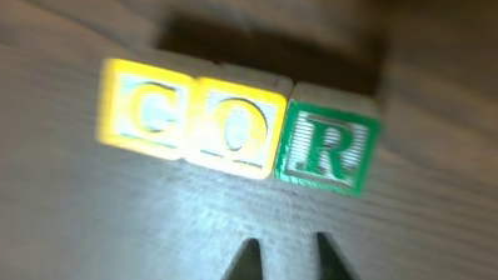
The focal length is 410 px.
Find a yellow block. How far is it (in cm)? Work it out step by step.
Location: (148, 91)
Endpoints: (137, 150), (151, 66)
Span in the image = sqrt((151 - 137)**2 + (150 - 66)**2) = 85 px
Physical span ~ 3.0 cm
Distance = focal length * physical span / span in the image = 410 * 3.0 / 85 = 14.5 cm
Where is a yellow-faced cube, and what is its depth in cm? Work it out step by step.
Location: (237, 110)
Endpoints: (192, 109), (280, 130)
Span in the image = sqrt((280 - 192)**2 + (130 - 109)**2) = 90 px
Physical span ~ 3.0 cm
Distance = focal length * physical span / span in the image = 410 * 3.0 / 90 = 13.7 cm
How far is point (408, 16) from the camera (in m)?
0.147
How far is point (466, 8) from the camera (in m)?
0.144
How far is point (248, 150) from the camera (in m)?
0.135
